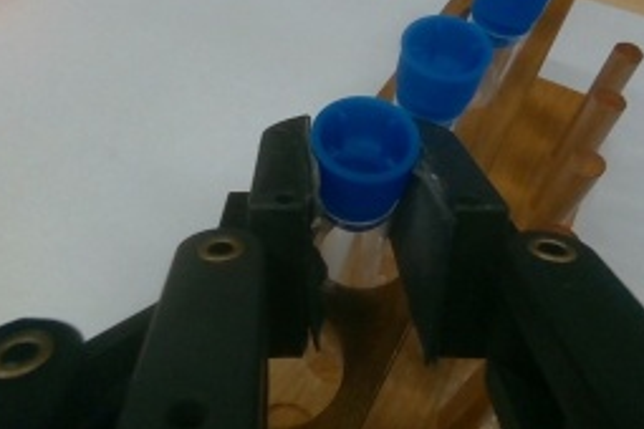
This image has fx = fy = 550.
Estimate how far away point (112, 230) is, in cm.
21.8
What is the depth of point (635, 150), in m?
0.250
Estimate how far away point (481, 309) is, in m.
0.077
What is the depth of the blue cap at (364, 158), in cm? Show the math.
Real span ≈ 2.2 cm
Endpoints: (364, 97), (364, 228)
Span in the image = 228 - 97 = 131 px
Distance from the camera = focal length * real span / span in the image = 550 * 2.2 / 131 = 9.2 cm
